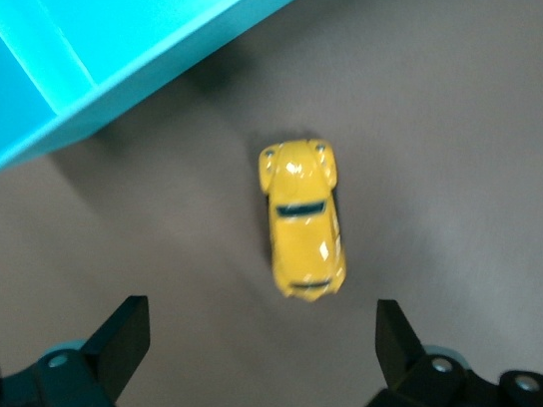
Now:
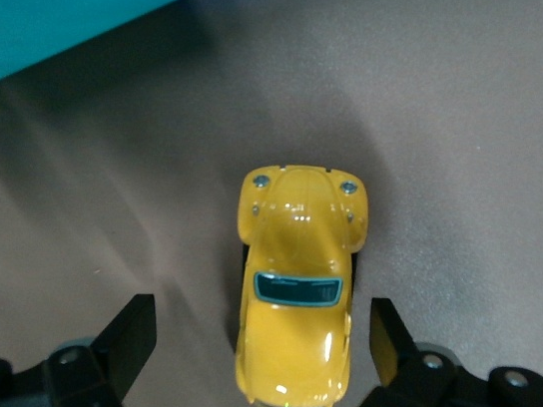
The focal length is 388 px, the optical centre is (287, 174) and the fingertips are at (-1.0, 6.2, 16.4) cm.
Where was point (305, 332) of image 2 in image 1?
[311, 234]
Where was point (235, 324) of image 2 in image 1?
[268, 246]
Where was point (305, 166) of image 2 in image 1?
[294, 140]
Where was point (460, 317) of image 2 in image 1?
[408, 221]
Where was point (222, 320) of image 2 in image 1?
[259, 249]
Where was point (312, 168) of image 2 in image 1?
[298, 141]
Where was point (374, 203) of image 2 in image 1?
[339, 157]
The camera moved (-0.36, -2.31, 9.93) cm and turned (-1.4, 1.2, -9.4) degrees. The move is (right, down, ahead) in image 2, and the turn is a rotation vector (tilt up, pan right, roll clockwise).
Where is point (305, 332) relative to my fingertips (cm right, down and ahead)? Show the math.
In image 1: (311, 234)
Lens distortion: small
Without the rotation = (311, 234) rotated by (1.4, -1.2, 9.4) degrees = (294, 227)
Disparity in y = 227 - 332 = -105 px
Pixels from centre = 227 - 174 = 53 px
Depth = (focal length × move down - pixels from centre × move ahead) / disparity = (388 × (-2.31) - 53 × 9.93) / (-105) = (-896.28 - 526.29) / (-105) = -1422.57 / (-105) = 13.5 cm
Right of the camera = (x - centre x) × depth / focal length = (305 - 287) × 13.5 / 388 = 0.6 cm
Down from the camera = (y - centre y) × depth / focal length = (332 - 174) × 13.5 / 388 = 5.5 cm
Offset = (right, down, depth) - fingertips = (0.6, 5.5, 13.5) - (-1.0, 6.2, 16.4) = (1.6, -0.7, -2.9) cm
If I closed now, would that point be between the fingertips? maybe
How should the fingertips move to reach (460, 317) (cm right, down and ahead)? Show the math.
In image 1: (408, 221)
Lens distortion: small
Without the rotation = (408, 221) rotated by (1.4, -1.2, 9.4) degrees = (390, 229)
Disparity in y = 229 - 317 = -88 px
Pixels from centre = 229 - 174 = 55 px
Depth = (focal length × move down - pixels from centre × move ahead) / disparity = (388 × (-2.31) - 55 × 9.93) / (-88) = (-896.28 - 546.15) / (-88) = -1442.43 / (-88) = 16.4 cm
Right of the camera = (x - centre x) × depth / focal length = (460 - 287) × 16.4 / 388 = 7.3 cm
Down from the camera = (y - centre y) × depth / focal length = (317 - 174) × 16.4 / 388 = 6.0 cm
Offset = (right, down, depth) - fingertips = (7.3, 6.0, 16.4) - (-1.0, 6.2, 16.4) = (8.3, -0.2, 0.0) cm
If I closed now, would that point be between the fingertips? no
